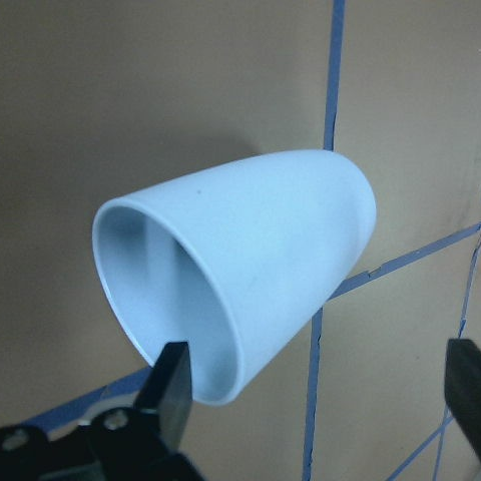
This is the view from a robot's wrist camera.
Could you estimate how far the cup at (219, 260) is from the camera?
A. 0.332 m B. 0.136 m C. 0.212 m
B
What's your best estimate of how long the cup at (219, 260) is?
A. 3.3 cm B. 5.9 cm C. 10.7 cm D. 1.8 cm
C
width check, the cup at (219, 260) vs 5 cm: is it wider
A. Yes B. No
A
